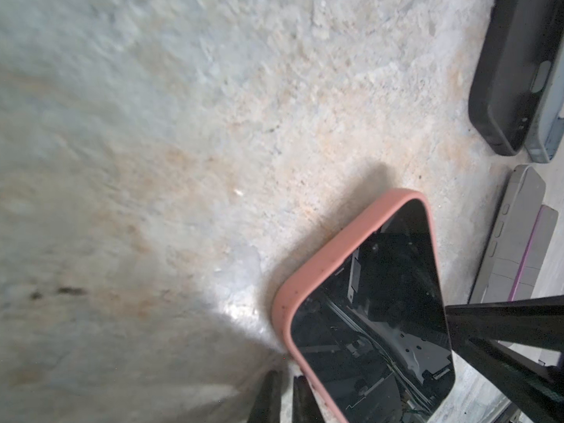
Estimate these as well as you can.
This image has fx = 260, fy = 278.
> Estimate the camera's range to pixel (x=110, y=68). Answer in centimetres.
about 5.5 cm
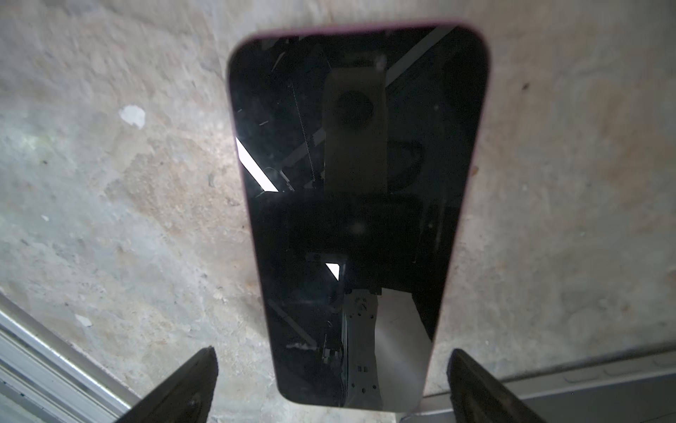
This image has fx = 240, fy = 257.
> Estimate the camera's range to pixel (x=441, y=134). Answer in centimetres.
about 7.6 cm
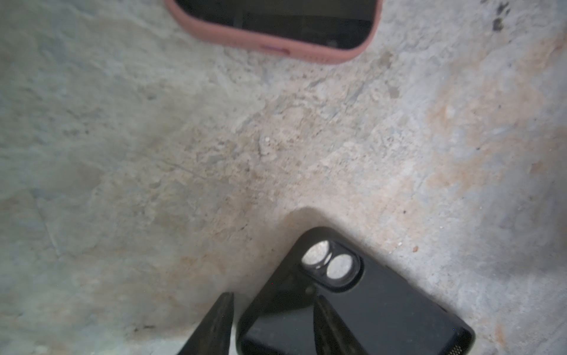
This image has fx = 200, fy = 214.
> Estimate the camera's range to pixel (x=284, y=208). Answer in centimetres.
about 9.1 cm
